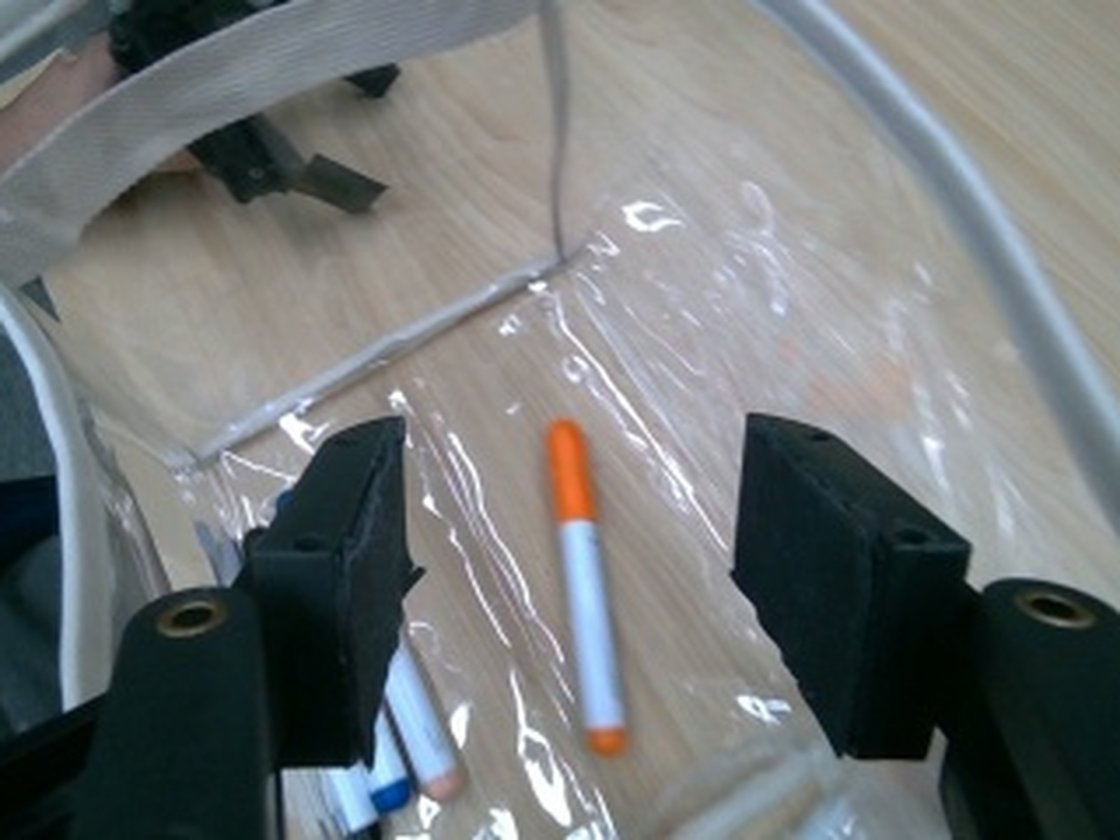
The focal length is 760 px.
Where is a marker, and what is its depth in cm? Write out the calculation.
Pixel: (600, 701)
Opposite edges: (562, 420), (608, 753)
Apparent size = sqrt((608 - 562)^2 + (753 - 420)^2) = 336 px
Physical size: about 13.3 cm
Distance = focal length * physical size / apparent size = 760 * 13.3 / 336 = 30.1 cm
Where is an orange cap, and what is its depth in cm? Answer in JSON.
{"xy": [565, 435], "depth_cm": 32.7}
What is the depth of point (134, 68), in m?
0.314
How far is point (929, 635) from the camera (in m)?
0.071
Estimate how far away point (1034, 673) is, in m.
0.058
